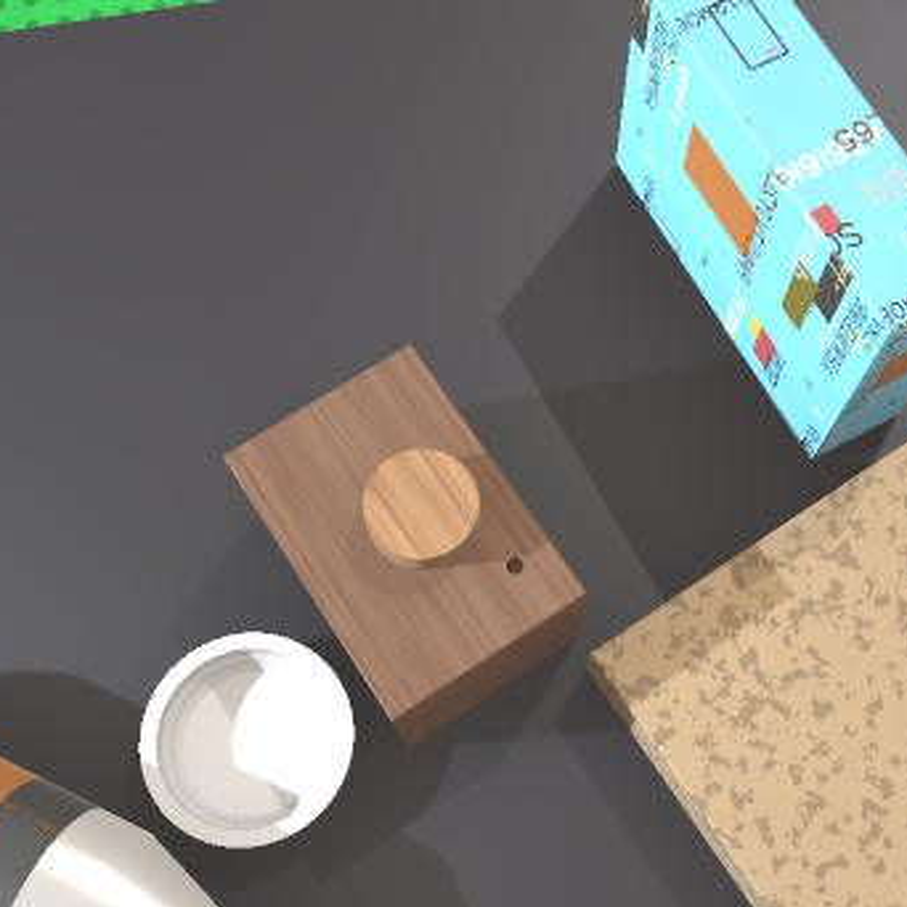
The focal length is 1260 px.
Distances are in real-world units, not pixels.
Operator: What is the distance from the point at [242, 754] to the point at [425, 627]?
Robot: Approximately 7cm.
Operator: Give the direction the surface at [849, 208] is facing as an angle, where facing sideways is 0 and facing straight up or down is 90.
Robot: Approximately 90°.
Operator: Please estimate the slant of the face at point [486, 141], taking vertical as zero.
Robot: Approximately 90°.
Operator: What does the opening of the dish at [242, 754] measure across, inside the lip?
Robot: Approximately 5cm.
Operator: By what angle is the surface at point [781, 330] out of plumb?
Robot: Approximately 0°.
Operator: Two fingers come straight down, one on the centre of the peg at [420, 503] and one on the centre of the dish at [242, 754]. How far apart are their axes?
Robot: Approximately 7cm.
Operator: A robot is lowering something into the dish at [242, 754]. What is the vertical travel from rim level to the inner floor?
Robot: Approximately 1cm.
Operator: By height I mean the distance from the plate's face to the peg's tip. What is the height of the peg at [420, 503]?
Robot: Approximately 1cm.
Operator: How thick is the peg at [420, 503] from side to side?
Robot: Approximately 3cm.
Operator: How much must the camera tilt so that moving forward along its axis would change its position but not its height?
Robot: Approximately 69°.
